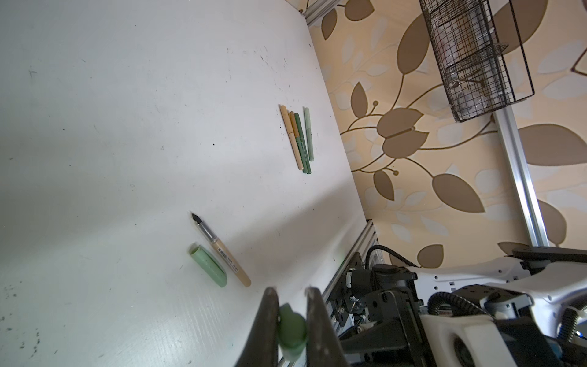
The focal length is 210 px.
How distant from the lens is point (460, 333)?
128 mm

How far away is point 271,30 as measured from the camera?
0.505 meters

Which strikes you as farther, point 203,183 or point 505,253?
point 505,253

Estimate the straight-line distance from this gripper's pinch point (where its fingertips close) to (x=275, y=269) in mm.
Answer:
263

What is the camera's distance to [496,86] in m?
0.495

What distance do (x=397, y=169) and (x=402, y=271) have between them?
1.219 ft

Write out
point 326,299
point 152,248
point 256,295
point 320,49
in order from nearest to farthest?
point 152,248, point 256,295, point 326,299, point 320,49

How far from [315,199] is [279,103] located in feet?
0.733

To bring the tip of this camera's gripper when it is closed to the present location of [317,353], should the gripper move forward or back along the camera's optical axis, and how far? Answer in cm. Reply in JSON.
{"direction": "back", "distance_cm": 3.4}

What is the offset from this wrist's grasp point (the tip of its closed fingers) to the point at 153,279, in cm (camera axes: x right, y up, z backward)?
(-14.2, -4.1, -11.5)

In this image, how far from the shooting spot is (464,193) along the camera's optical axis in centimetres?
61.2

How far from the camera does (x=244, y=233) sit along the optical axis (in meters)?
0.309

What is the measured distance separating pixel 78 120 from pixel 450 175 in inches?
31.75

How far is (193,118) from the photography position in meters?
0.284

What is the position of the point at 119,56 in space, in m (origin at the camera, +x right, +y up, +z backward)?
(-0.195, 0.134, -0.230)

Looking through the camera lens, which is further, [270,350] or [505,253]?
[505,253]

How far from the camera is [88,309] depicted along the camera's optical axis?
170mm

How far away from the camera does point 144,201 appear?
0.217 meters

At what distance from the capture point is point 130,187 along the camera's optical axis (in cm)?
21.1

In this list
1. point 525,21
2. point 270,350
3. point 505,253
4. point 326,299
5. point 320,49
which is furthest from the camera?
point 320,49

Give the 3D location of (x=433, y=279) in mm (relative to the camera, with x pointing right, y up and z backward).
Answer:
(280, -178, -407)

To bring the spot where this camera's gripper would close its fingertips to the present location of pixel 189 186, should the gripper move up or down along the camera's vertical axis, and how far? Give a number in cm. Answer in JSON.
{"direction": "up", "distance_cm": 4.7}

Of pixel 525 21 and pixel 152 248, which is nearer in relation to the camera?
pixel 152 248

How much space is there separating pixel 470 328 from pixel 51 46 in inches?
15.39

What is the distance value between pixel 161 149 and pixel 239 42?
274 millimetres

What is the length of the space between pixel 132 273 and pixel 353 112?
0.735 metres

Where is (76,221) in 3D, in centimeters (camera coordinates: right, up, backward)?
(-18.6, -3.1, -17.5)
